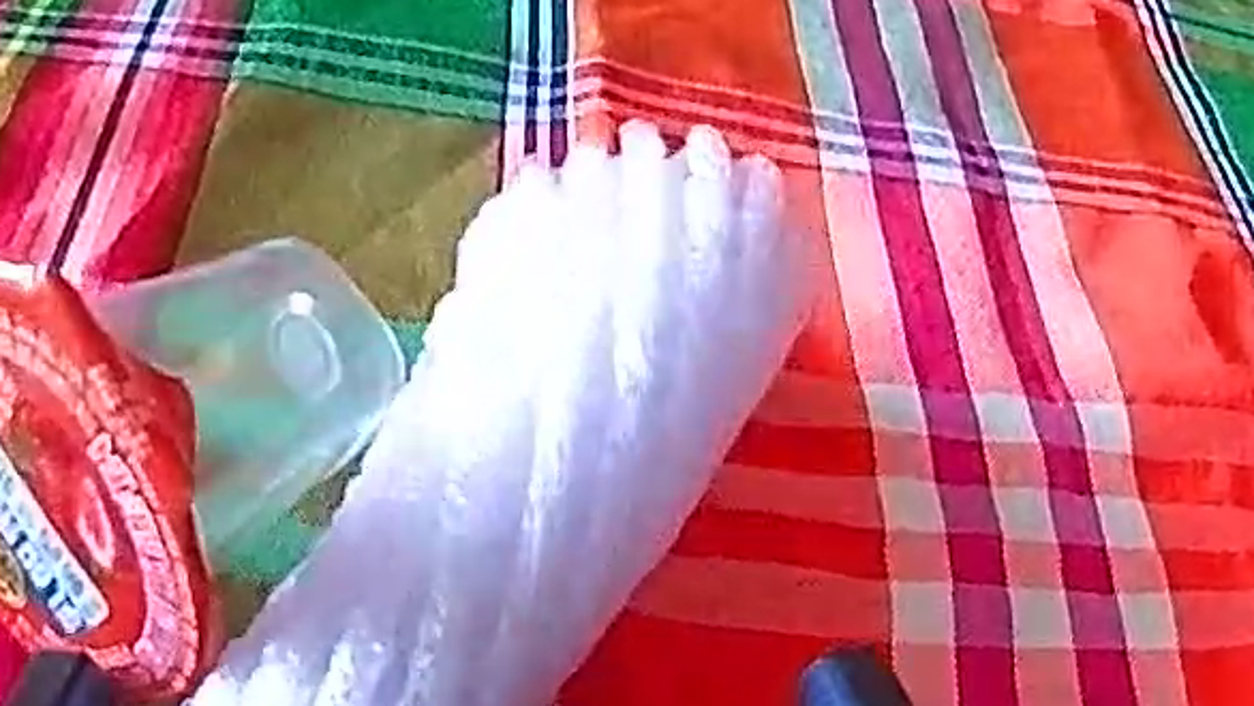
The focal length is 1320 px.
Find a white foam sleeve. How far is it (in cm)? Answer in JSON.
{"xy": [604, 339], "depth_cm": 13.4}
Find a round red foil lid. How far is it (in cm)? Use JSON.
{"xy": [46, 446], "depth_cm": 11.5}
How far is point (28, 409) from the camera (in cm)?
11.4
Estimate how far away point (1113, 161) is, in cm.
21.5
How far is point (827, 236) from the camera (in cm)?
19.3
